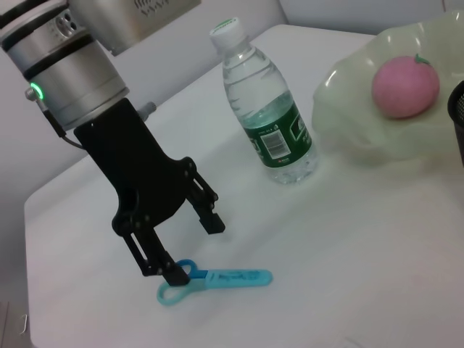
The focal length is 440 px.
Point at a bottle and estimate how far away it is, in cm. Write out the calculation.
Position in the image: (272, 119)
Edges: (222, 23), (301, 180)
Size in the image = sqrt((301 - 222)^2 + (180 - 23)^2) = 176 px
True size ≈ 17.9 cm
Depth = focal length * true size / size in the image = 440 * 17.9 / 176 = 44.7 cm
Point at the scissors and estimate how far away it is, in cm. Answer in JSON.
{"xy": [221, 278], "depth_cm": 40.5}
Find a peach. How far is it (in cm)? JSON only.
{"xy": [406, 86], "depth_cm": 43.4}
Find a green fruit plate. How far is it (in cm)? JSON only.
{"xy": [362, 133], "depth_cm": 47.2}
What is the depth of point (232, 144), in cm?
60.3
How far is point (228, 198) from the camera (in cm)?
51.1
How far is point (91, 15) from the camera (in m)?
0.28
